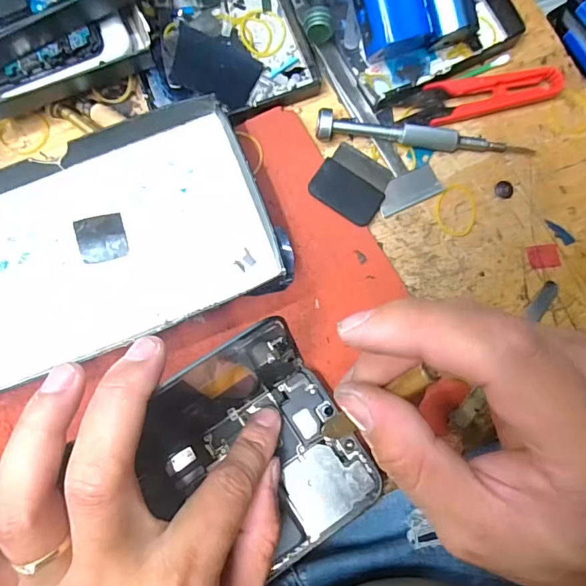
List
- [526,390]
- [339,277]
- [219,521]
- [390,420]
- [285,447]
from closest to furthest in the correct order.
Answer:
1. [526,390]
2. [390,420]
3. [219,521]
4. [285,447]
5. [339,277]

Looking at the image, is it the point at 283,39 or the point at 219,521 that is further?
the point at 283,39

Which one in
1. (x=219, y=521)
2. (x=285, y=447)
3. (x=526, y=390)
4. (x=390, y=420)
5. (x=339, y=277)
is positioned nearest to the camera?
(x=526, y=390)

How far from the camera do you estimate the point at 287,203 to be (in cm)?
26.1

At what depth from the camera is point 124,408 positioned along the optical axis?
0.507ft

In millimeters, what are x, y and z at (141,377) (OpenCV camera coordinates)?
(-52, 29, 160)

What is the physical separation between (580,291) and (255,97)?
0.22 metres

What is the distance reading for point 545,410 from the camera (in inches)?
4.55

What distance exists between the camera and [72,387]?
16.4cm

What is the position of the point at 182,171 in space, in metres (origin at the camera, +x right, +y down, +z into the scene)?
(-0.059, -0.066, 0.250)

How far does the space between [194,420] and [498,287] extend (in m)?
0.18

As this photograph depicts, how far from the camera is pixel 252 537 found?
0.652 ft

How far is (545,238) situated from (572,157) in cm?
5.5

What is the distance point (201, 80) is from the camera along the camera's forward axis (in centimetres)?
26.6

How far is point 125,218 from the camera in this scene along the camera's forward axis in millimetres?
247

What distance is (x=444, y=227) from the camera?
26.8cm

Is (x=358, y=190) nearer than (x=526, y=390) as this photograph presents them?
No

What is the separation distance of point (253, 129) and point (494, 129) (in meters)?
0.14

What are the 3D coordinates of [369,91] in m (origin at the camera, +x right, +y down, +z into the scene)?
(0.044, -0.116, 0.266)

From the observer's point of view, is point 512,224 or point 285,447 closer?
point 285,447

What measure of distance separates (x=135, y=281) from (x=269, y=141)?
108mm

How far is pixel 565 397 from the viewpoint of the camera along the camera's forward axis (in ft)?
0.38
